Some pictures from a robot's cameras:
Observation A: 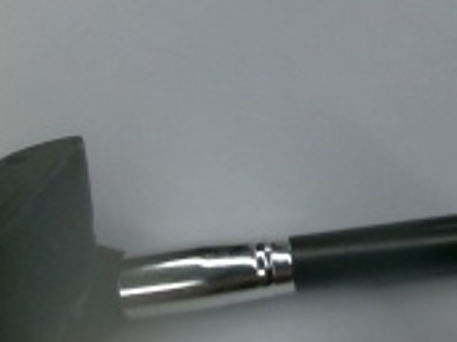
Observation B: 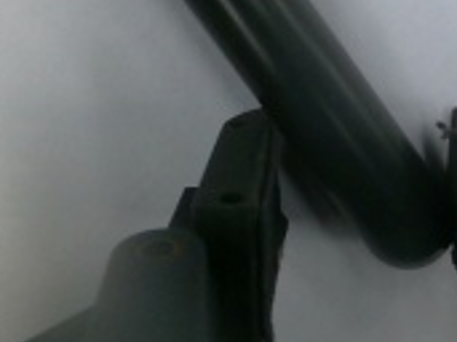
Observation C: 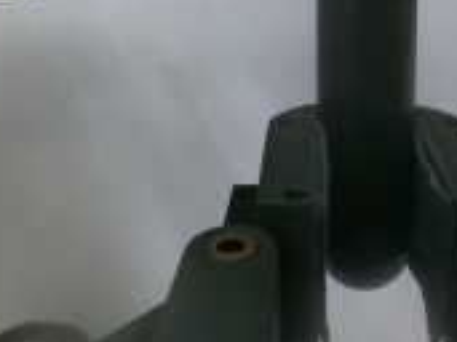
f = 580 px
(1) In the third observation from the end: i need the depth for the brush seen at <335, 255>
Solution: 17.1 centimeters
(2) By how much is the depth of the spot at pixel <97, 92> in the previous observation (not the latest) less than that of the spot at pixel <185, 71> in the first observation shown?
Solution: 11.6 centimeters
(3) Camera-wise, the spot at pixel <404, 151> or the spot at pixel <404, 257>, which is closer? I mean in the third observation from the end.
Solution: the spot at pixel <404, 257>
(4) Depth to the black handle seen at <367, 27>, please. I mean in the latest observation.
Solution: 7.5 centimeters
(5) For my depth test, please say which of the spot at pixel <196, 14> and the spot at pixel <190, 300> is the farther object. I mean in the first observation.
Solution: the spot at pixel <196, 14>
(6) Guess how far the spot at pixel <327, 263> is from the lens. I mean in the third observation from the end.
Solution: 17.1 centimeters
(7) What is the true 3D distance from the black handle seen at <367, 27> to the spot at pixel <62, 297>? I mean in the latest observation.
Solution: 17.8 centimeters
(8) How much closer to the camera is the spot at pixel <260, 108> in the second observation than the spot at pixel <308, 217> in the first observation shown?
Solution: 9.7 centimeters
